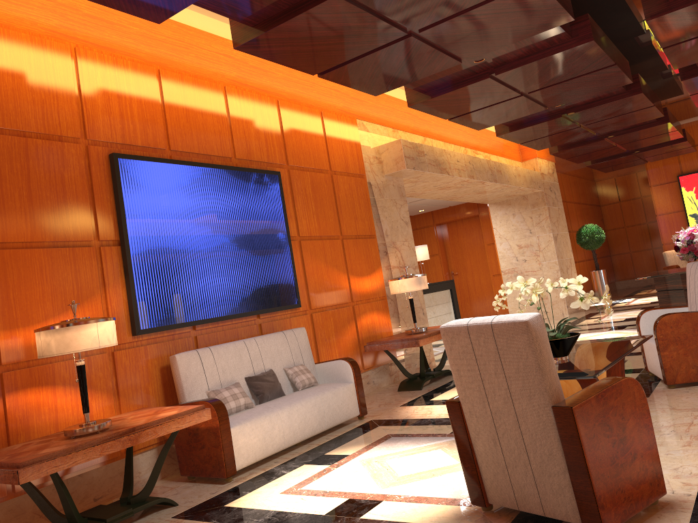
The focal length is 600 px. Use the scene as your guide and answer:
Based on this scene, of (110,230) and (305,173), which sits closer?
(110,230)

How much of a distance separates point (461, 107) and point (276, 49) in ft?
10.8

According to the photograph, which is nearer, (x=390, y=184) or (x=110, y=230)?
(x=110, y=230)

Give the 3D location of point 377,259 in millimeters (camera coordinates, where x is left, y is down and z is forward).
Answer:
(-373, 289, 7771)

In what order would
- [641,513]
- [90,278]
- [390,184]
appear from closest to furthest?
[641,513] → [90,278] → [390,184]

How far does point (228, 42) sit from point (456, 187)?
217 inches

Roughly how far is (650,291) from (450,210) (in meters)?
5.65

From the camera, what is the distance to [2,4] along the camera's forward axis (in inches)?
171

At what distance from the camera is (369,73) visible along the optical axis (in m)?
5.93

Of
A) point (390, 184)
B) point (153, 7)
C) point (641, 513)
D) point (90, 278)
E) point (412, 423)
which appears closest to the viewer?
point (641, 513)

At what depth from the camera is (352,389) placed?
5575 millimetres

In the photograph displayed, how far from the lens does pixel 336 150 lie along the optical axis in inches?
294

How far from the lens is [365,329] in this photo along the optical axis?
285 inches

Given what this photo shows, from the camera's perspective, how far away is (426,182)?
31.3ft

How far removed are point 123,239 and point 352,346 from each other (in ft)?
10.3

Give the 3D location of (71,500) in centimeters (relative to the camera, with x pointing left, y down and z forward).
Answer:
(156, 148, 338)

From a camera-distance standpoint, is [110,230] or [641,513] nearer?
[641,513]

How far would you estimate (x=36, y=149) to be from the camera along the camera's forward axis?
433 centimetres

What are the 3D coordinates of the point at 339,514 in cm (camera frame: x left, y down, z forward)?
(5, 151, 329)

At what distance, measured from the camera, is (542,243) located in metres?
13.3

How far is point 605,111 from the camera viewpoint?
30.0 ft

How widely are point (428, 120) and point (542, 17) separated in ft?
15.2

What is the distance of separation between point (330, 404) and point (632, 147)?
33.7ft
